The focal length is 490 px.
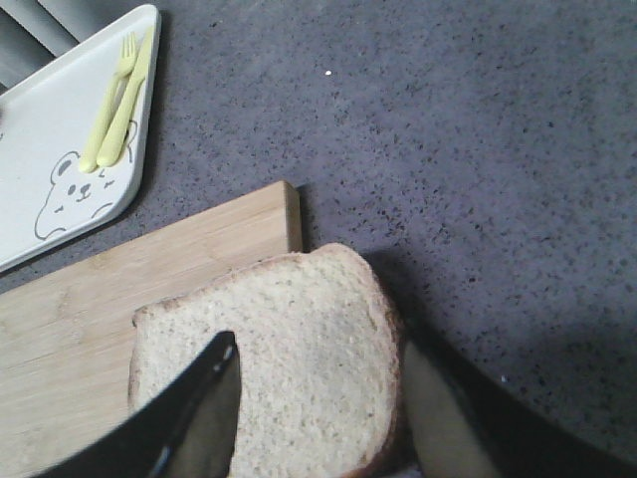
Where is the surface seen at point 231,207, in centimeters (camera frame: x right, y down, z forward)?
(-5.0, -1.2, 29.4)

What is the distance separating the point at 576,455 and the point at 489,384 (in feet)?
0.071

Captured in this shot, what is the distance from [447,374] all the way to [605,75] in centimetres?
21.2

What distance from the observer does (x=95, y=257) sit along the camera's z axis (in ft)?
1.104

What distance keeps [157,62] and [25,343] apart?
0.273 meters

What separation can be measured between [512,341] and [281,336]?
0.314 ft

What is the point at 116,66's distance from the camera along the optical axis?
0.495 meters

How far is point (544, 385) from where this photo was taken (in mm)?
187

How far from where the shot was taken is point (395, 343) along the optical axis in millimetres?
189

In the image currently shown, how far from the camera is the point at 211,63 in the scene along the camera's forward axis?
0.418 m

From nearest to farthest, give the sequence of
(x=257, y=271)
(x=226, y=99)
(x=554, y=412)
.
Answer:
(x=554, y=412)
(x=257, y=271)
(x=226, y=99)

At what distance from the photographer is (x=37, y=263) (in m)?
0.402

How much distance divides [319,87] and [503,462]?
301 mm

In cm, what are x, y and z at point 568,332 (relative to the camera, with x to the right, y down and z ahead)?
(9.8, 4.0, 19.1)

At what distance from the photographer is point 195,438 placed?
0.248 feet

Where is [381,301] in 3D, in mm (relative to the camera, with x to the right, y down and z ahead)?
(27, 30, 200)

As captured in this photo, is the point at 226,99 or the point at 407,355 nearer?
the point at 407,355

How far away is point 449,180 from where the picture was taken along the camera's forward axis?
0.819ft

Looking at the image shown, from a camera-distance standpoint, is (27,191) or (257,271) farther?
(27,191)

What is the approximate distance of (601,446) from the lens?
0.170m

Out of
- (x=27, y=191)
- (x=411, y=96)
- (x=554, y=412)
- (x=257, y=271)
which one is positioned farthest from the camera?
(x=27, y=191)

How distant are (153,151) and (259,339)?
0.766 feet

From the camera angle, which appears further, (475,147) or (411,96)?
(411,96)
